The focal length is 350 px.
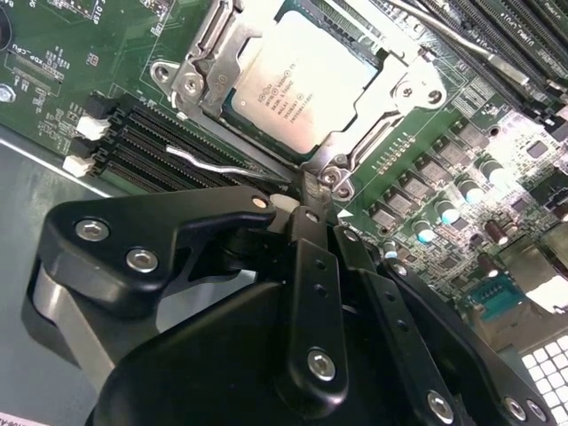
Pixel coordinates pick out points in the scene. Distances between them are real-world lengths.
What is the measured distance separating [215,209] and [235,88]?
0.196ft

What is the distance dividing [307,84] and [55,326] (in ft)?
0.360

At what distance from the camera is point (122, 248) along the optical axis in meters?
0.071

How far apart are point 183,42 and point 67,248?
9.9 centimetres

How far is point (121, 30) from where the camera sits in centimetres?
13.2

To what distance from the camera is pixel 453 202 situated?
0.553 feet

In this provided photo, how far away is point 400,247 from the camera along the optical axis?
0.185 m

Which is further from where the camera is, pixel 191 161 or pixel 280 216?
pixel 191 161

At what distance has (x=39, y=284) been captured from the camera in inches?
2.82

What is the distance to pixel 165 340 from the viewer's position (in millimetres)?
62

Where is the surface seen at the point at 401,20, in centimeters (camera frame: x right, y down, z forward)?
(4.3, -6.9, 12.5)

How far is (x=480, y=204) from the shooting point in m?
0.169

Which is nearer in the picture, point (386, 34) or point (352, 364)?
point (352, 364)

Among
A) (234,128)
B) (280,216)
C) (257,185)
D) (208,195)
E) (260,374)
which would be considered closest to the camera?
(260,374)

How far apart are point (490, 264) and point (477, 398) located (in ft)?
0.387

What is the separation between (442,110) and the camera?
0.473 feet

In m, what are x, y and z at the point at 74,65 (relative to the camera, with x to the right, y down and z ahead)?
(-0.084, -0.059, 0.140)
